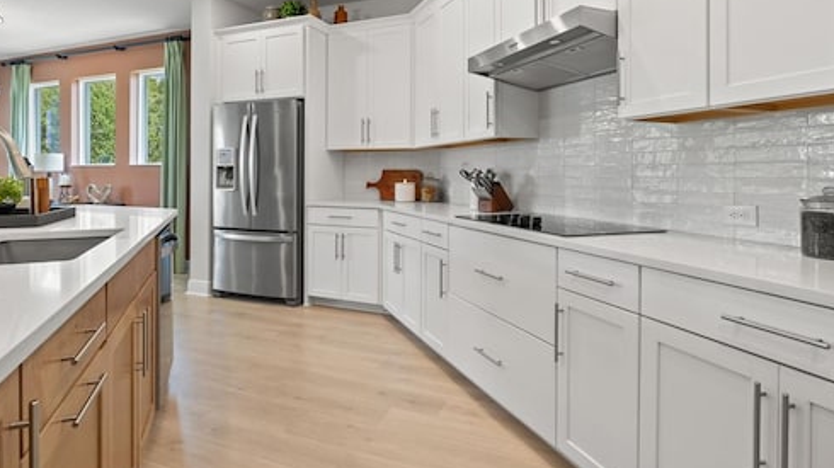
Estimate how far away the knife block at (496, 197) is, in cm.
317.5
